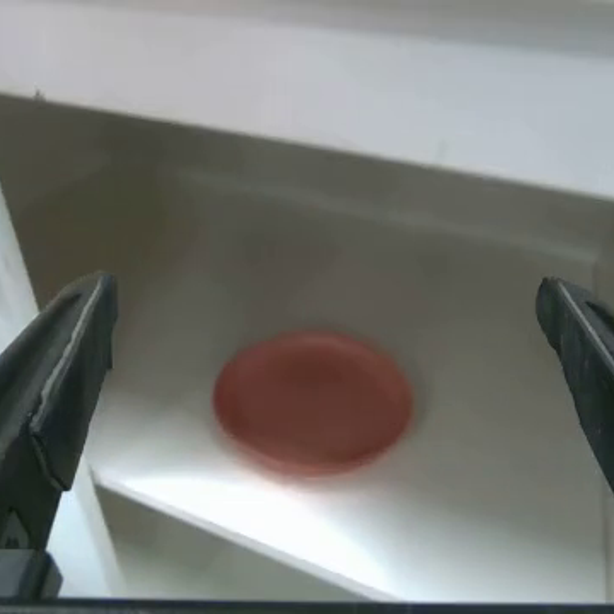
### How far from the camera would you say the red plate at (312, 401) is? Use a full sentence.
The camera sees the red plate at (312, 401) at a depth of 47.5 cm.

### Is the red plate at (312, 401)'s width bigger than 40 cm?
no

